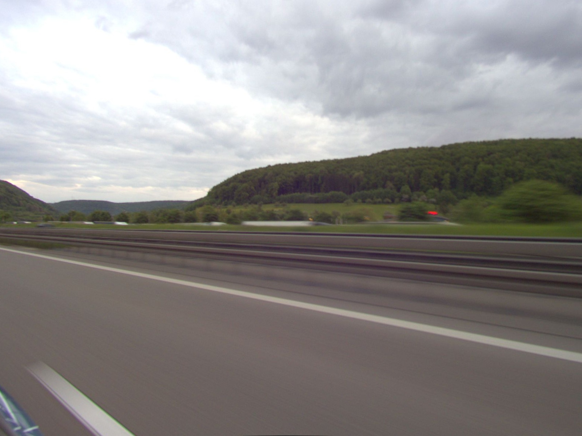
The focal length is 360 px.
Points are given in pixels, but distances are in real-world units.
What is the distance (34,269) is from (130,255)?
14.4ft

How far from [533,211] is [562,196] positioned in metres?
4.83

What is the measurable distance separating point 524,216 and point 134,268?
47490 mm

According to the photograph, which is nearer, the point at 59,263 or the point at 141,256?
the point at 59,263

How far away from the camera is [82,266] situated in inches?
477

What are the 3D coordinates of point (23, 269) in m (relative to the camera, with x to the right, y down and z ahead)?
(-8.41, 1.57, 11.39)

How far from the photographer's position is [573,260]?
6.82 metres

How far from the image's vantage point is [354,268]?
23.5ft

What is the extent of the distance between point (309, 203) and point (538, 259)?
1556 inches

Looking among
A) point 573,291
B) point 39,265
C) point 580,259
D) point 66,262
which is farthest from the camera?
point 66,262

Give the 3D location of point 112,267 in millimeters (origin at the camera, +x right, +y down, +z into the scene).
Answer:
(-5737, 1549, 11627)

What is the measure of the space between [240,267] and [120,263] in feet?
15.3

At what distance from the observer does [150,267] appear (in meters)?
11.5

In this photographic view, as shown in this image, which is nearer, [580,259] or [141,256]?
[580,259]

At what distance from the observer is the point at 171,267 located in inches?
457

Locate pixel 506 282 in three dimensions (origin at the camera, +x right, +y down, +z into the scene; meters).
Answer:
(3.24, 0.95, 5.48)

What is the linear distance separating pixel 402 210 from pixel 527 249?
7380 centimetres

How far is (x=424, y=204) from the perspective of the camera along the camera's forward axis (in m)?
75.7

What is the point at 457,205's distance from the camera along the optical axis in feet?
251

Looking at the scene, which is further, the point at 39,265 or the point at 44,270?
the point at 39,265

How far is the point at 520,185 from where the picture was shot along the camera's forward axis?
4897cm

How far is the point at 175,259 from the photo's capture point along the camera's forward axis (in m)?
12.5

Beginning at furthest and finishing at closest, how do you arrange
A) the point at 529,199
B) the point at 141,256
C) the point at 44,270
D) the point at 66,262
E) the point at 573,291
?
the point at 529,199 → the point at 141,256 → the point at 66,262 → the point at 44,270 → the point at 573,291
